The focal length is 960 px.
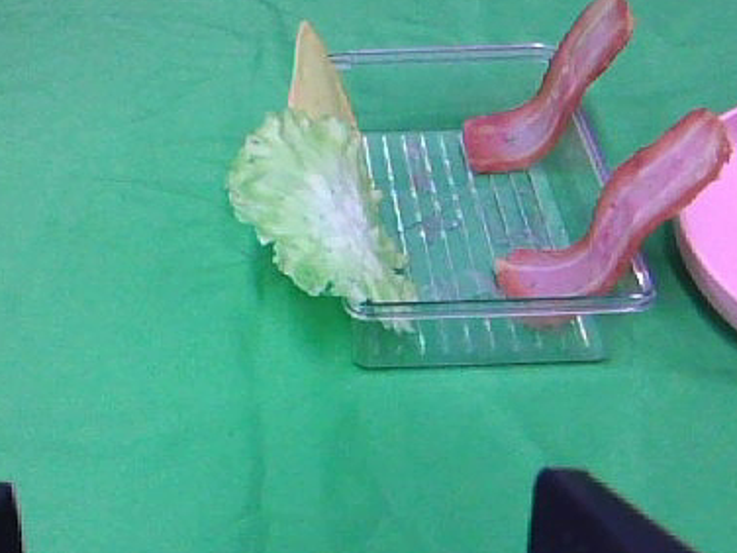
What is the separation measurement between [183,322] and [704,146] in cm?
24.6

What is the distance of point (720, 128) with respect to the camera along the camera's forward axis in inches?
16.80

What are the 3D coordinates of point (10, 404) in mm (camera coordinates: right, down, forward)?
(-162, 58, 426)

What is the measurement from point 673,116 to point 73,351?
37.4cm

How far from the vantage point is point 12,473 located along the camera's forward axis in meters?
0.403

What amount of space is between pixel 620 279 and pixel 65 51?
0.375 m

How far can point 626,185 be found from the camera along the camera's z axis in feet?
1.481

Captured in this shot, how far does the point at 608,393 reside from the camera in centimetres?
45.4

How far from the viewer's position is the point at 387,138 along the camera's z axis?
56.9 cm

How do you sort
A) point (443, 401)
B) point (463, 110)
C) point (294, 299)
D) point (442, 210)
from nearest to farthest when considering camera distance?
point (443, 401) < point (294, 299) < point (442, 210) < point (463, 110)

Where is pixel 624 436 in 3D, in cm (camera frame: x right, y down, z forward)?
(11.1, 7.0, 43.8)

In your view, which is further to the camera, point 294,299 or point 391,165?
point 391,165

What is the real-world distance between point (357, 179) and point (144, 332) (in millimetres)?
128

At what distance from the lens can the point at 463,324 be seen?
1.547 feet

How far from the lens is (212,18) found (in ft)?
2.121

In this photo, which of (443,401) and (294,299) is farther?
(294,299)

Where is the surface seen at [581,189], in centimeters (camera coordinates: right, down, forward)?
(11.4, -4.7, 53.9)

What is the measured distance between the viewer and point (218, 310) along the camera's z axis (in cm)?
47.1

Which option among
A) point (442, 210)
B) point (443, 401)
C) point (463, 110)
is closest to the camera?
point (443, 401)

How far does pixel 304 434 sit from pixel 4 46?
35.6cm

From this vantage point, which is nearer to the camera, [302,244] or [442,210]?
[302,244]

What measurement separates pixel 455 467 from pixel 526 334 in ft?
0.272

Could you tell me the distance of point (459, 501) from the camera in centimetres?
41.0
